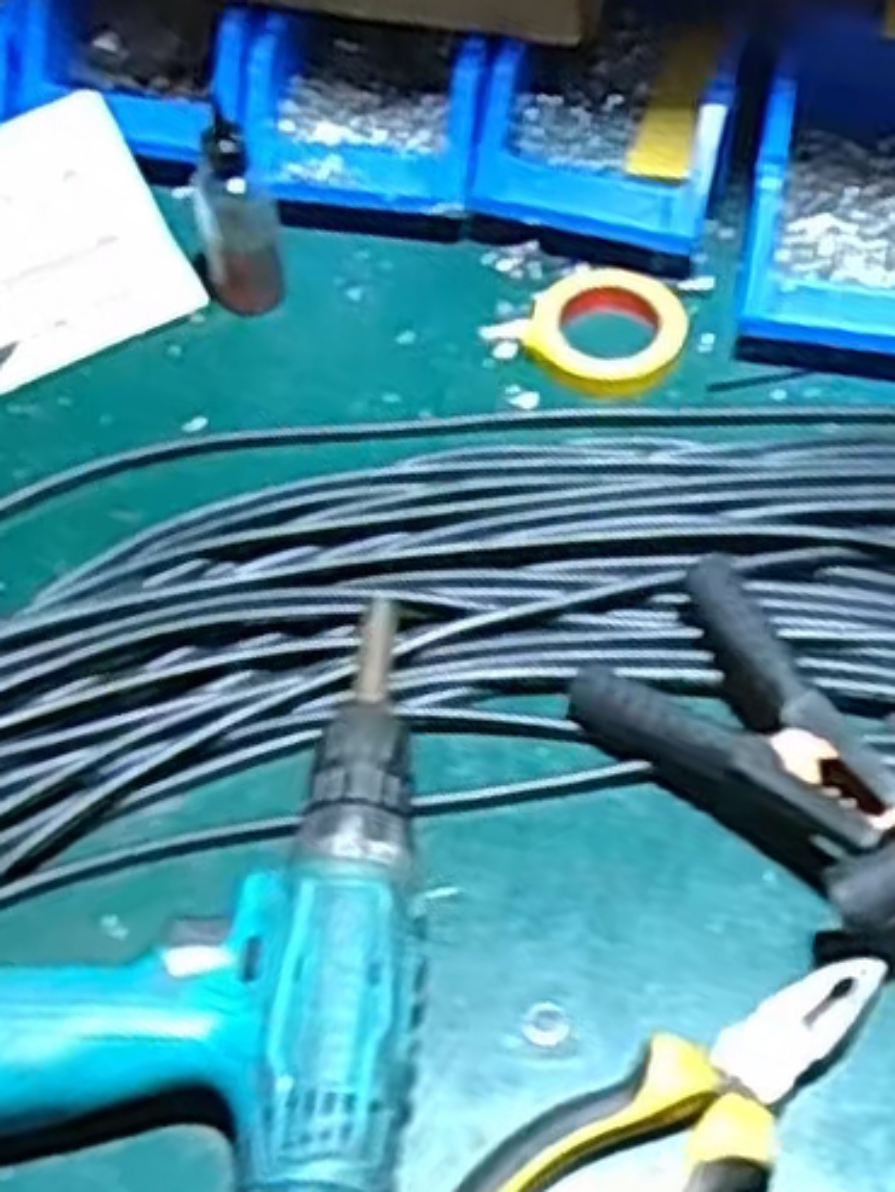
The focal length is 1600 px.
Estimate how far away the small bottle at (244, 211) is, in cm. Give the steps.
Edge pixels: (216, 107), (245, 316)
True size ≈ 9.9 cm
Size in the image = √((245 - 216)² + (316 - 107)²) = 211 px
Distance = focal length × true size / size in the image = 1600 × 9.9 / 211 = 75.1 cm
